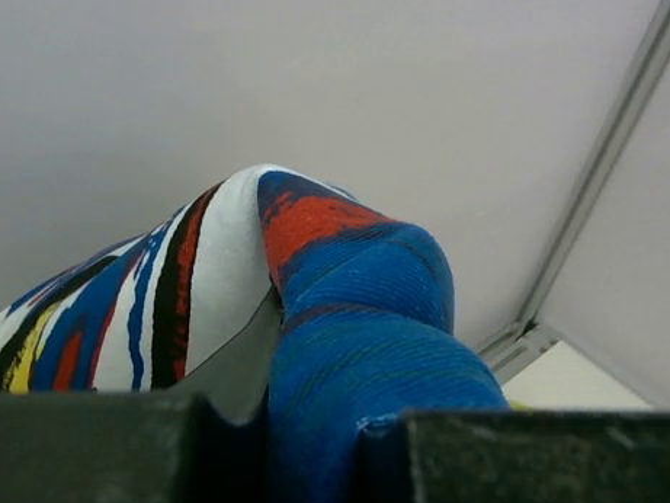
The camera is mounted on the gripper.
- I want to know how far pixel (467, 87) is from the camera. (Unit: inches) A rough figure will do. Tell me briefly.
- It's 19 inches away.
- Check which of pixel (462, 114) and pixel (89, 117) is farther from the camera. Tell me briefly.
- Pixel (462, 114) lies farther out.
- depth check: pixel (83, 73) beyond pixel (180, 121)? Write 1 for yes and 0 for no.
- 0
